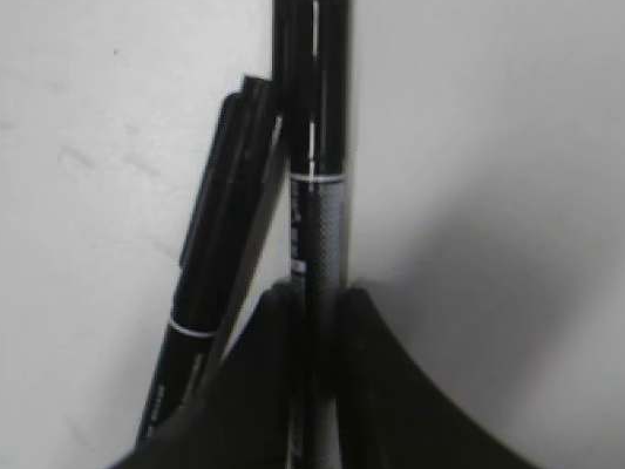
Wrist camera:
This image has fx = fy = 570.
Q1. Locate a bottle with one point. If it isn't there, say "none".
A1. none

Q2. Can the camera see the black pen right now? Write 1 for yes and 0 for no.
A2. 1

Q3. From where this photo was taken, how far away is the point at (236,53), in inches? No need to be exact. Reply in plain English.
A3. I'd say 4in.

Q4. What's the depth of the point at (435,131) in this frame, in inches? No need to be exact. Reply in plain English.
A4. I'd say 4in.

